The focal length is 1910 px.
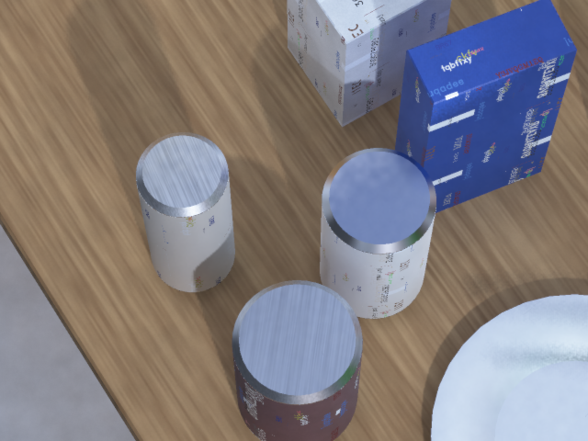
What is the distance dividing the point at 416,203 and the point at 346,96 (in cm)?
13.6

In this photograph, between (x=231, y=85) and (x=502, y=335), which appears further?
(x=231, y=85)

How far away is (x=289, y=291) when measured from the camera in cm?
108.6

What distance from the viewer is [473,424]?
1.160 m

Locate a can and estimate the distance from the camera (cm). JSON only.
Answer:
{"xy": [297, 362], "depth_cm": 107.1}

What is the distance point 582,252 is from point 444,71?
0.670 ft

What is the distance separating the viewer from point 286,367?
1.070 m

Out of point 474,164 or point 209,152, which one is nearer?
point 209,152

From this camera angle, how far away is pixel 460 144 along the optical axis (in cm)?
113.2

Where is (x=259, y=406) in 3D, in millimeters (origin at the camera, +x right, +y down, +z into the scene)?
(-20, 107, 1094)

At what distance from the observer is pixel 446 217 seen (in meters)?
1.222

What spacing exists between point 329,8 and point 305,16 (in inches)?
1.78

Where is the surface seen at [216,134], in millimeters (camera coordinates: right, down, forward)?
(-51, -56, 1244)

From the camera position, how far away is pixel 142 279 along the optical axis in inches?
47.50

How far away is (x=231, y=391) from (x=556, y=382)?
0.656ft

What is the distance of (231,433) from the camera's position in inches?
46.02

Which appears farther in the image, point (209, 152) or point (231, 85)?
point (231, 85)

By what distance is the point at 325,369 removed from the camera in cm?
106.9
